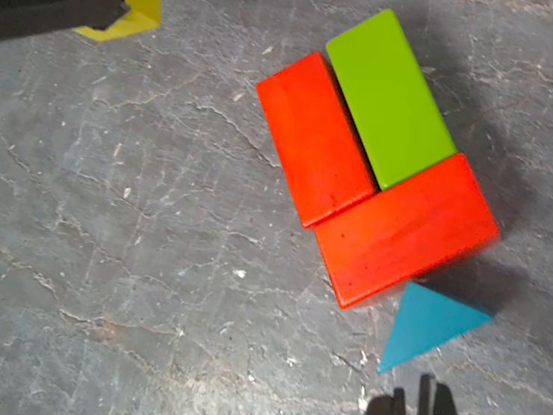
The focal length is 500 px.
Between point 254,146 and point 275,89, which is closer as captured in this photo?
point 275,89

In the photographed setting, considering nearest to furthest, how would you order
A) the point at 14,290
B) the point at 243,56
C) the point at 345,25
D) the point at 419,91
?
the point at 419,91
the point at 345,25
the point at 243,56
the point at 14,290

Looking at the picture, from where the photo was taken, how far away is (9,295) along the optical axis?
0.282 meters

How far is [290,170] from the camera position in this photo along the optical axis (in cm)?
19.2

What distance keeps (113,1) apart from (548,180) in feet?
0.537

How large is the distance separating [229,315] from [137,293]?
47mm

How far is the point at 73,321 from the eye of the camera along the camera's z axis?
263 mm

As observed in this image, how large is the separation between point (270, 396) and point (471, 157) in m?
0.120

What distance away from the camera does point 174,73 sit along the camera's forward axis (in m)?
0.262

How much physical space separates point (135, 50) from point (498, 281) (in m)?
0.207

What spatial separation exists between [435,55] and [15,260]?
0.221 metres

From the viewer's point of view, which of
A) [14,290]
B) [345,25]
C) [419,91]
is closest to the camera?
[419,91]

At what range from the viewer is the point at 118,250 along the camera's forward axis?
25.8 cm

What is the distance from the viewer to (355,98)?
0.605ft

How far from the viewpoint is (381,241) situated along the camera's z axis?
172 mm

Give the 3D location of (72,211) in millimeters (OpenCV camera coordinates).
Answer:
(-93, -1, 274)

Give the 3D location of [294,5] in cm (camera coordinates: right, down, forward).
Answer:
(1.0, -9.1, 23.8)

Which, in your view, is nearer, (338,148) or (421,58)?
(338,148)

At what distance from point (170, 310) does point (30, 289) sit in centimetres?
7.7

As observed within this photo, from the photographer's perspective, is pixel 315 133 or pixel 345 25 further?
pixel 345 25

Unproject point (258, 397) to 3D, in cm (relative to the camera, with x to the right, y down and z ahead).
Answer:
(-0.4, 6.9, 21.7)

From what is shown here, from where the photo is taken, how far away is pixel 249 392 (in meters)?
0.218

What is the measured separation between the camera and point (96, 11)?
6.80 inches
